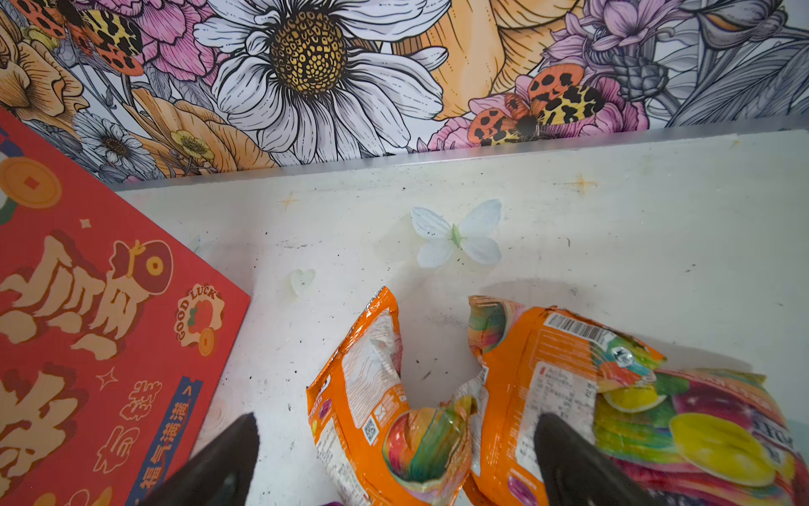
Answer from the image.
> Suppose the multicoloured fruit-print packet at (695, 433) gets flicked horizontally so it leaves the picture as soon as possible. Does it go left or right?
right
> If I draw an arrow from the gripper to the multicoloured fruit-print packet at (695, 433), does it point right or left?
right
